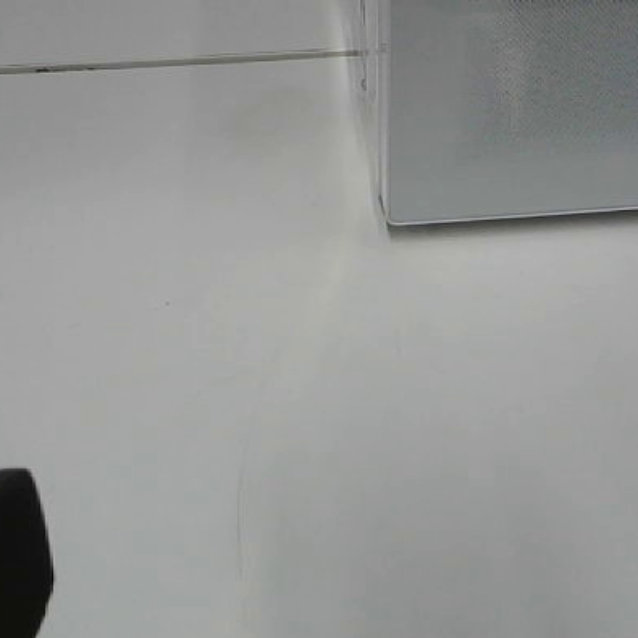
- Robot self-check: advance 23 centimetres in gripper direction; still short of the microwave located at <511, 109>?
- yep
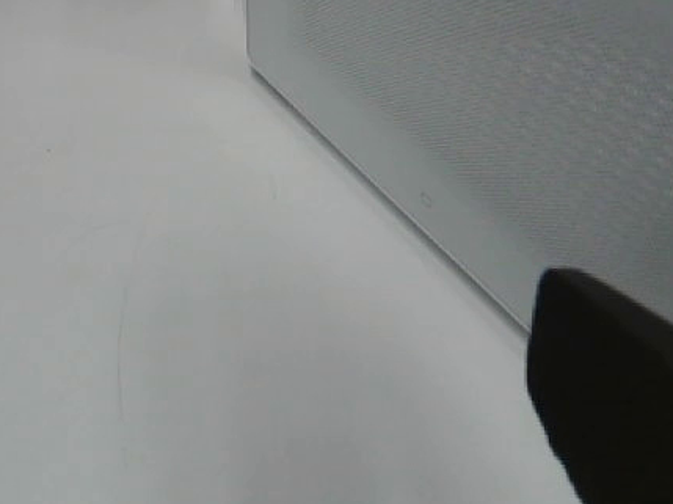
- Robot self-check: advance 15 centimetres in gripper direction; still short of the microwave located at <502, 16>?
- yep
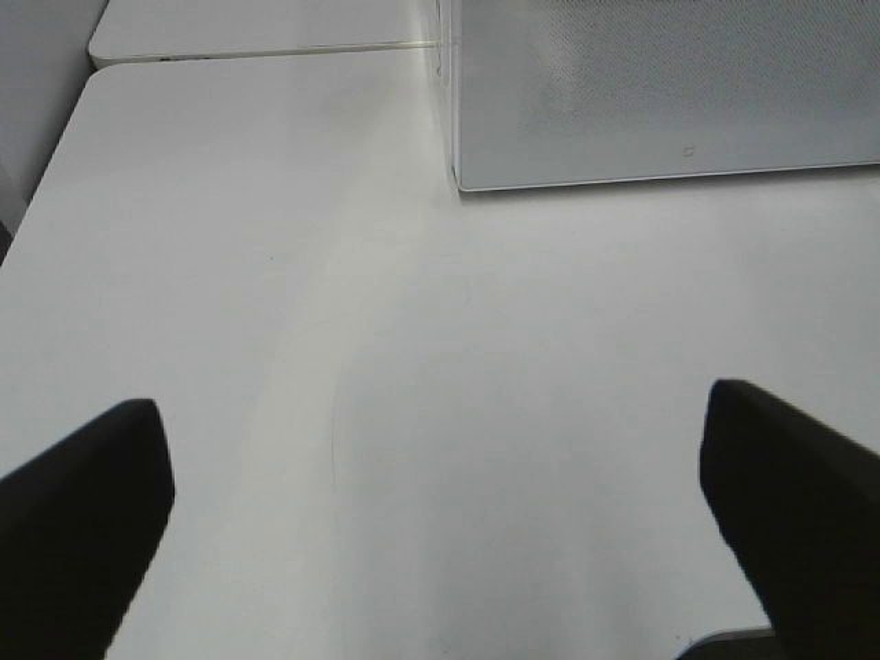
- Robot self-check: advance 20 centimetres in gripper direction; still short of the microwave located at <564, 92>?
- yep
